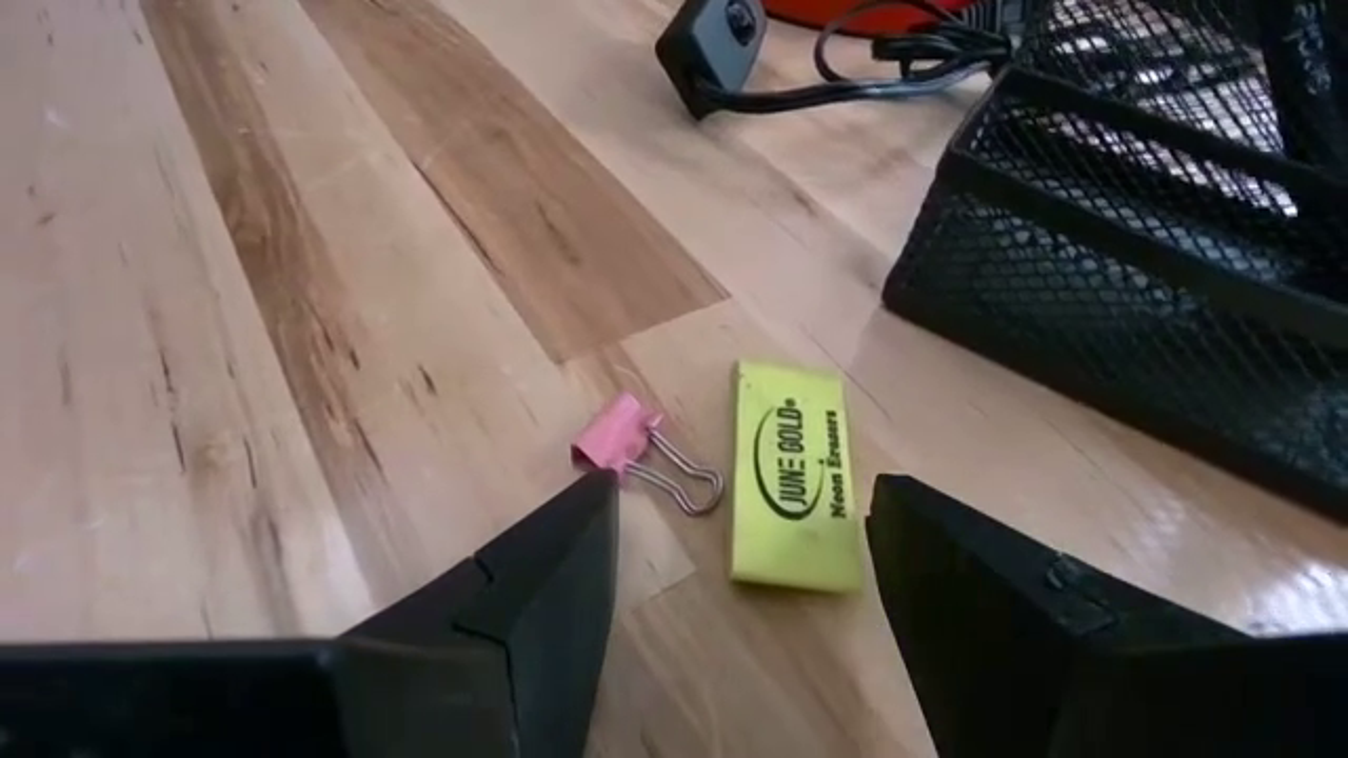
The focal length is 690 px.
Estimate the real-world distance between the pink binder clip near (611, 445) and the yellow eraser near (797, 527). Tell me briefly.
Best guess: 3.5 cm.
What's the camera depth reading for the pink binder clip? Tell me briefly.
Roughly 12.0 cm.
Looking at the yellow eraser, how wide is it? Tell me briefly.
roughly 2.0 cm
